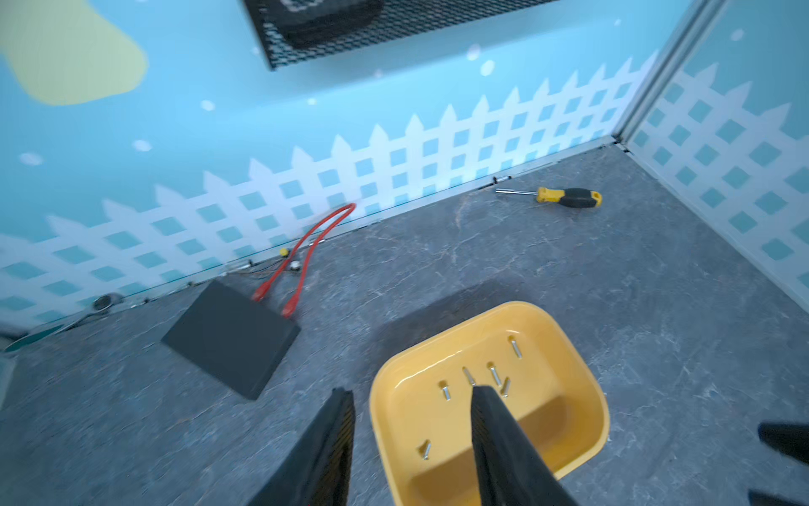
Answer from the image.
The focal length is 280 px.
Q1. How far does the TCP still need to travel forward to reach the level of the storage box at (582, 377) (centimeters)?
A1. roughly 16.8 centimeters

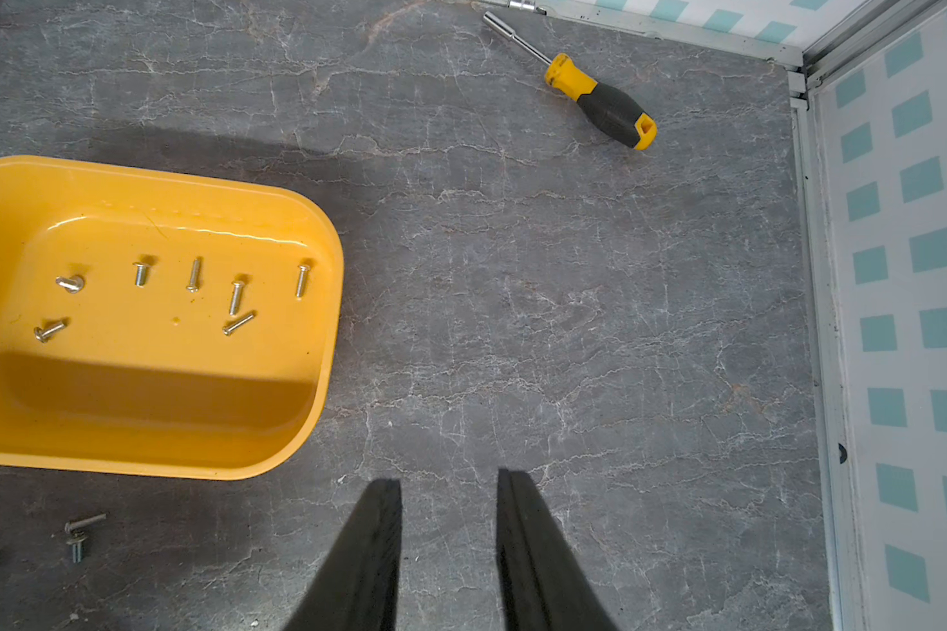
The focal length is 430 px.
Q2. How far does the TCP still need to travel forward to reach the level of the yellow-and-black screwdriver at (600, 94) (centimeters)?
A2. roughly 34.2 centimeters

